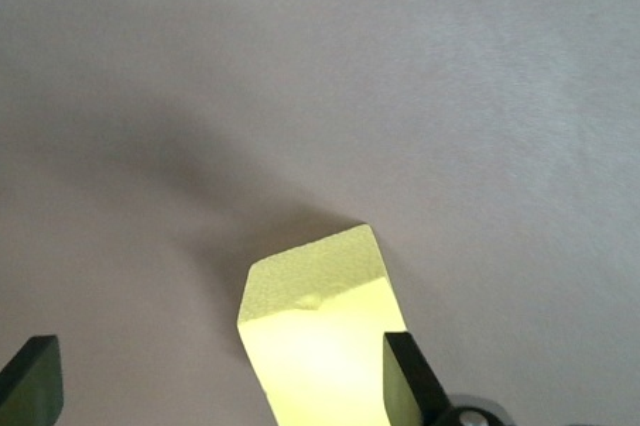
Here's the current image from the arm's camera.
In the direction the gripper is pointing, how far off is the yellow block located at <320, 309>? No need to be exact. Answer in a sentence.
Moving straight along its axis, the tool tip reaches the level of the yellow block located at <320, 309> after 3 cm.
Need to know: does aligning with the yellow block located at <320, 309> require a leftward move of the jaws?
no
